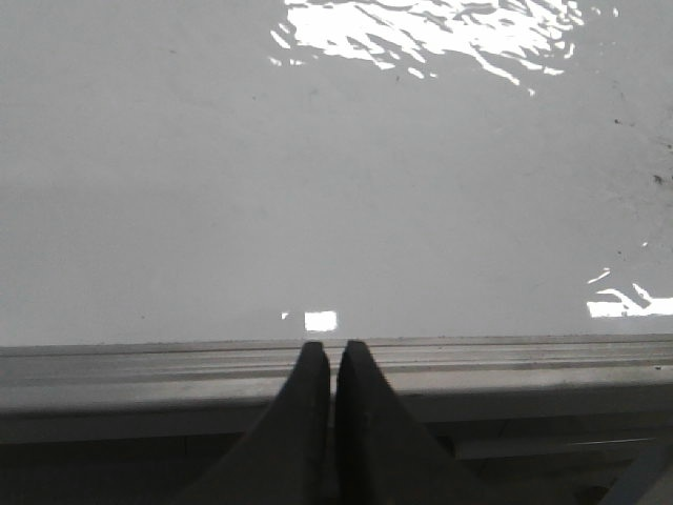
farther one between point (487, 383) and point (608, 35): point (608, 35)
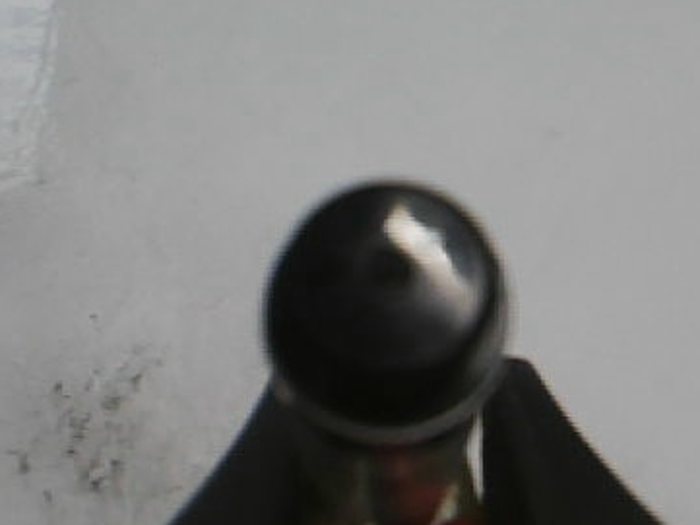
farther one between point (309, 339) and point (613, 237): point (613, 237)
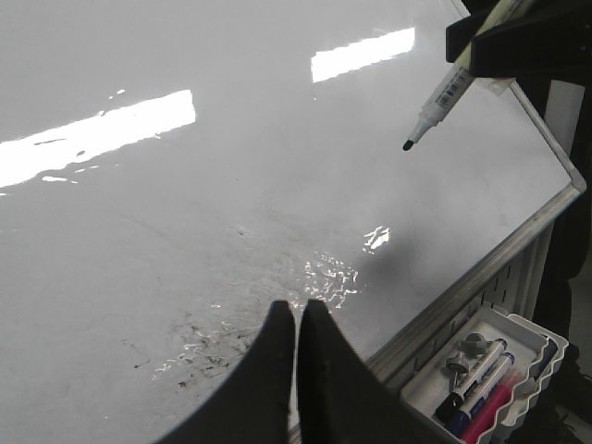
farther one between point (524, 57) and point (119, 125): point (119, 125)
